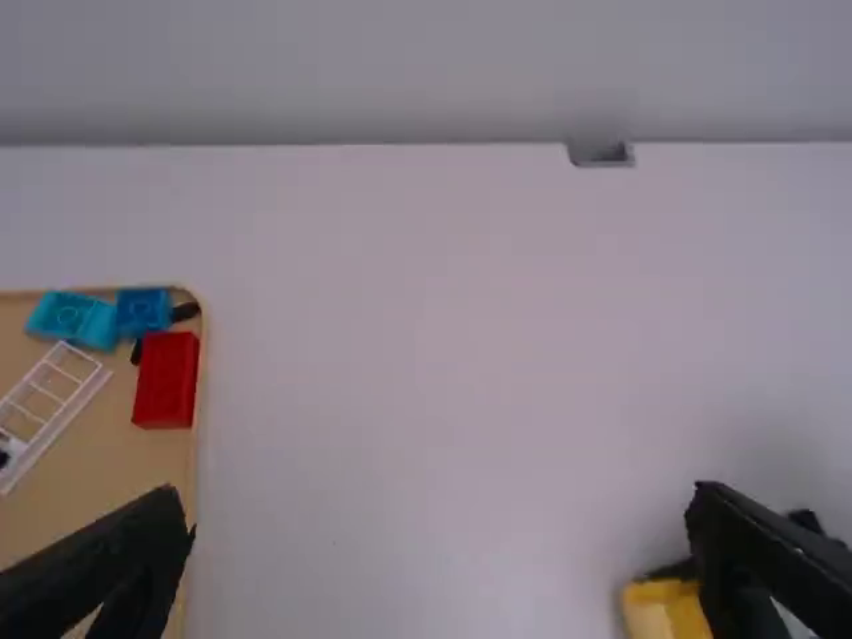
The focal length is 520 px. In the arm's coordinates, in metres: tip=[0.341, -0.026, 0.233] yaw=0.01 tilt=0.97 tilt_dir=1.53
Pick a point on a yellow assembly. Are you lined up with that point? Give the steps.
Yellow assembly: at (666, 610)
Going straight down, the gripper lands at: (410, 583)
Gap right in the image ~ 0.150 m
Gap up in the image ~ -0.016 m
Image right, in the arm's axes = (cos(yaw), sin(yaw)) = (cos(0.01), sin(0.01)) = (1.000, 0.010)
Image up, in the arm's axes = (-sin(yaw), cos(yaw)) = (-0.010, 1.000)
Move = gap right * image right + gap up * image up = 0.150 * (1.000, 0.010) + (-0.016) * (-0.010, 1.000) = (0.150, -0.015) m
Target = tip + move = (0.341, -0.026) + (0.150, -0.015) = (0.491, -0.041) m
Length of the move = sqrt(0.150**2 + (-0.015)**2) = 0.151 m
Lined up (within 0.02 m)? 0.151 >= 0.02, so no
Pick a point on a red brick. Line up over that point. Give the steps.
Red brick: at (167, 381)
Going straight down, the gripper lands at: (410, 583)
Gap right in the image ~ -0.169 m
Gap up in the image ~ 0.124 m
Image right, in the arm's axes = (cos(yaw), sin(yaw)) = (cos(0.01), sin(0.01)) = (1.000, 0.010)
Image up, in the arm's axes = (-sin(yaw), cos(yaw)) = (-0.010, 1.000)
Move = gap right * image right + gap up * image up = -0.169 * (1.000, 0.010) + 0.124 * (-0.010, 1.000) = (-0.170, 0.122) m
Target = tip + move = (0.341, -0.026) + (-0.170, 0.122) = (0.171, 0.096) m
Length of the move = sqrt((-0.170)**2 + 0.122**2) = 0.209 m
Lined up already (within 0.02 m)? 0.209 >= 0.02, so no
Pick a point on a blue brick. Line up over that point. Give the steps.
Blue brick: at (143, 309)
Going straight down, the gripper lands at: (410, 583)
Gap right in the image ~ -0.195 m
Gap up in the image ~ 0.176 m
Image right, in the arm's axes = (cos(yaw), sin(yaw)) = (cos(0.01), sin(0.01)) = (1.000, 0.010)
Image up, in the arm's axes = (-sin(yaw), cos(yaw)) = (-0.010, 1.000)
Move = gap right * image right + gap up * image up = -0.195 * (1.000, 0.010) + 0.176 * (-0.010, 1.000) = (-0.197, 0.174) m
Target = tip + move = (0.341, -0.026) + (-0.197, 0.174) = (0.144, 0.148) m
Length of the move = sqrt((-0.197)**2 + 0.174**2) = 0.263 m
Lined up already (within 0.02 m)? 0.263 >= 0.02, so no
